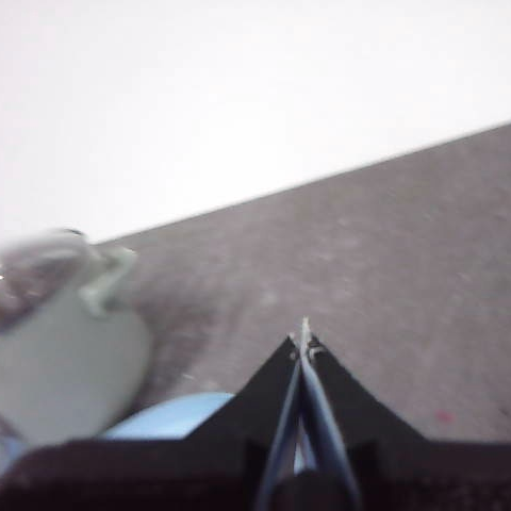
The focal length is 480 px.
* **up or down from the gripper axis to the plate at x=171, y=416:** down
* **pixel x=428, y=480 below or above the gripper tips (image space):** below
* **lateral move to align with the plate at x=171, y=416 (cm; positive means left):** 10.1
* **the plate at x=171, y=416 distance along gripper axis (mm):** 188
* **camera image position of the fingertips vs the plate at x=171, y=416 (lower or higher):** higher
